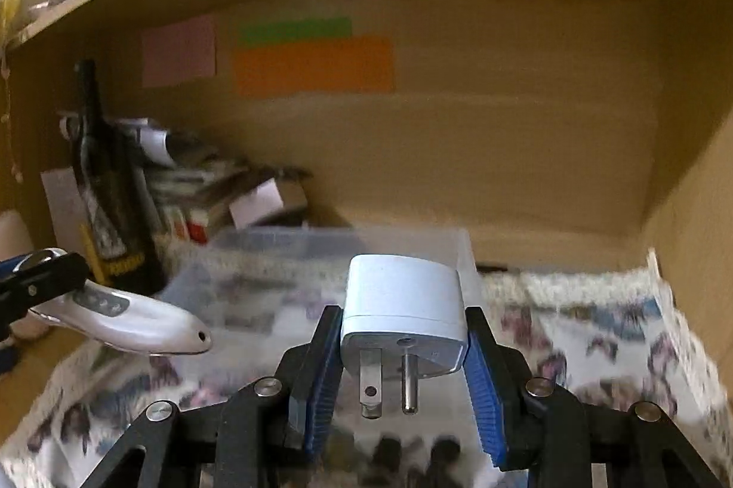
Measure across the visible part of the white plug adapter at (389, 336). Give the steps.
Physical size ≈ 3.5 cm
Opposite edges: (341, 336), (467, 336)
Apparent size = 467 - 341 = 126 px
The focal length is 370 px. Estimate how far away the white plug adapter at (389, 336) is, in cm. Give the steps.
Distance = focal length * physical size / apparent size = 370 * 3.5 / 126 = 10.3 cm
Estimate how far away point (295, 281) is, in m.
0.394
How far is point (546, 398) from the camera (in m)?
0.071
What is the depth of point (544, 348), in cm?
29.8
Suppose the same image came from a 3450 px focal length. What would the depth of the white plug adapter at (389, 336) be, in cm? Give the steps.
Distance = focal length * physical size / apparent size = 3450 * 3.5 / 126 = 95.8 cm
